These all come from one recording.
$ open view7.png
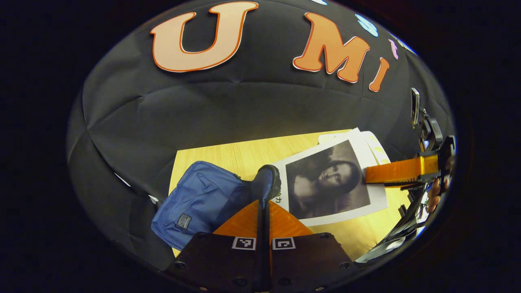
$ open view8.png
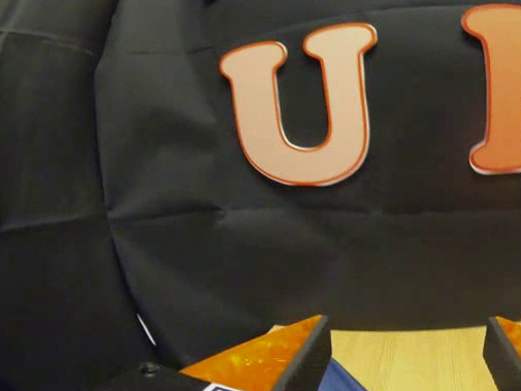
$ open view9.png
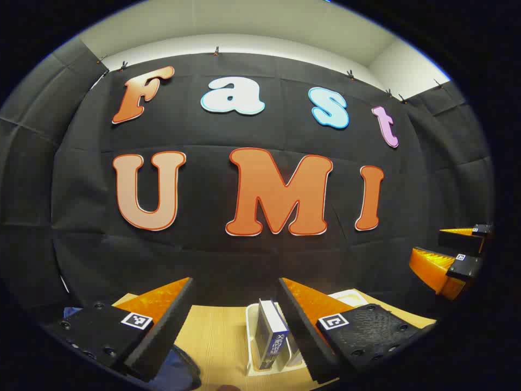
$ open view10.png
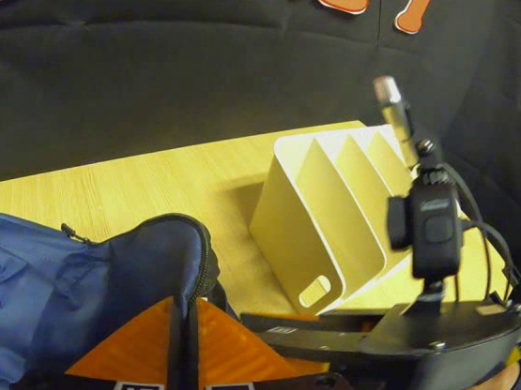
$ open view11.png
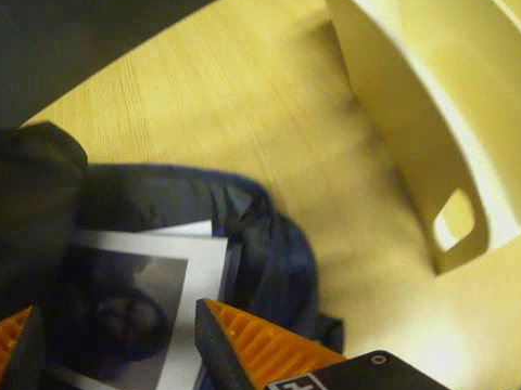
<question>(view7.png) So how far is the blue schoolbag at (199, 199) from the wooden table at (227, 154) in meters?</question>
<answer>about 0.296 m</answer>
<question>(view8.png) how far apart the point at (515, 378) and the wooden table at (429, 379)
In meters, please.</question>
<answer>about 0.548 m</answer>
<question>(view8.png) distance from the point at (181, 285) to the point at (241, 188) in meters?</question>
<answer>about 0.315 m</answer>
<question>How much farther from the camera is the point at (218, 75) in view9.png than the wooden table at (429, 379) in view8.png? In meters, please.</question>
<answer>0.096 m</answer>
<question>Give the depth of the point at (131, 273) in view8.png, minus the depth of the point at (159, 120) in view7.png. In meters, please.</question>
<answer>0.364 m</answer>
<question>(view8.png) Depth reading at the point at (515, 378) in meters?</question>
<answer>about 0.072 m</answer>
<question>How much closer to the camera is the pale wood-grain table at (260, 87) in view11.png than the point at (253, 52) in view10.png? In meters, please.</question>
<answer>0.122 m</answer>
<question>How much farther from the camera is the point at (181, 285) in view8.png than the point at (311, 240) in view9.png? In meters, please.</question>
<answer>0.167 m</answer>
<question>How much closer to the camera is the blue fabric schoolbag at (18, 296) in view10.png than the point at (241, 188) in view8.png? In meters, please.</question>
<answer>0.452 m</answer>
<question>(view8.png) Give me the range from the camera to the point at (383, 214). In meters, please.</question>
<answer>about 0.561 m</answer>
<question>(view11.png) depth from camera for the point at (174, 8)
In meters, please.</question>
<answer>about 0.402 m</answer>
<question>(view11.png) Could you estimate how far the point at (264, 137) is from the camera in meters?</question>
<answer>about 0.337 m</answer>
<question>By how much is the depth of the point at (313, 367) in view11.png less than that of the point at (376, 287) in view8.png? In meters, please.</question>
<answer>0.520 m</answer>
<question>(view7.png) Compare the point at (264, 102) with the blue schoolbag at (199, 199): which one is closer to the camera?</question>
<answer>the blue schoolbag at (199, 199)</answer>
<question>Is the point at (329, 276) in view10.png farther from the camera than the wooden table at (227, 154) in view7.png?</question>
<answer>no</answer>
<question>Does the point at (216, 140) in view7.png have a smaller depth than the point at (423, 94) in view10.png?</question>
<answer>yes</answer>
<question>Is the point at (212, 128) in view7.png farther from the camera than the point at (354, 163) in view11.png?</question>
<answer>yes</answer>
